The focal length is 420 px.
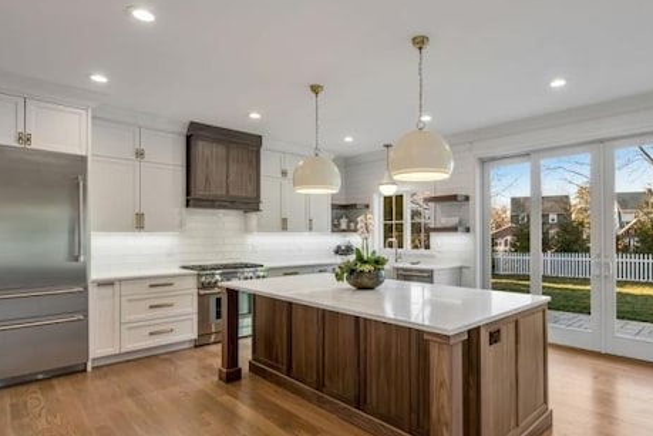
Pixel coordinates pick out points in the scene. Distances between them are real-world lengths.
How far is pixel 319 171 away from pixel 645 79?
3.01 metres

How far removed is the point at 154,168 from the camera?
5.06 metres

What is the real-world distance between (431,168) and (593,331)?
325 centimetres

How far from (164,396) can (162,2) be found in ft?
9.80

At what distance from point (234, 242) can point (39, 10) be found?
12.3 feet

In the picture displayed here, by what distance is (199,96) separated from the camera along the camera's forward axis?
4.24 m

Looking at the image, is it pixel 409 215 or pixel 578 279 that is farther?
pixel 409 215

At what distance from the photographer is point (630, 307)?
163 inches

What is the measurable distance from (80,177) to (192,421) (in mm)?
2557

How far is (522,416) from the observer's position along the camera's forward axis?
2575 millimetres

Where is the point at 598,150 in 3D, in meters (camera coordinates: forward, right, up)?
(4.31, 3.00, 0.74)

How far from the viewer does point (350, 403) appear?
3.04 m

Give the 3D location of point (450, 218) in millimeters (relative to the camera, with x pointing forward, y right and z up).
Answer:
(5778, 1772, -8)

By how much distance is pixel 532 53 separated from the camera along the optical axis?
2.95 meters

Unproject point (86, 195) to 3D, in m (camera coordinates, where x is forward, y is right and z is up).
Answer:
(4.24, -2.31, 0.22)

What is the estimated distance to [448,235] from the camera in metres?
5.85

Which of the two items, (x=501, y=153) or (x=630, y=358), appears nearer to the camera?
(x=630, y=358)

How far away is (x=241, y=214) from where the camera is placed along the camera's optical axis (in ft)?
19.8

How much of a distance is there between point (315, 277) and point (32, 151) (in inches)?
111

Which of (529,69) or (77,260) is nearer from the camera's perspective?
(529,69)

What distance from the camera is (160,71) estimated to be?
3.60 metres

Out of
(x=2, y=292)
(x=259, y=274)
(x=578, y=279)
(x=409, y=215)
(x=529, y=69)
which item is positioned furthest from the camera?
(x=409, y=215)

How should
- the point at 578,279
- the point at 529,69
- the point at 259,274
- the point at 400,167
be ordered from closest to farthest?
the point at 400,167 < the point at 529,69 < the point at 578,279 < the point at 259,274
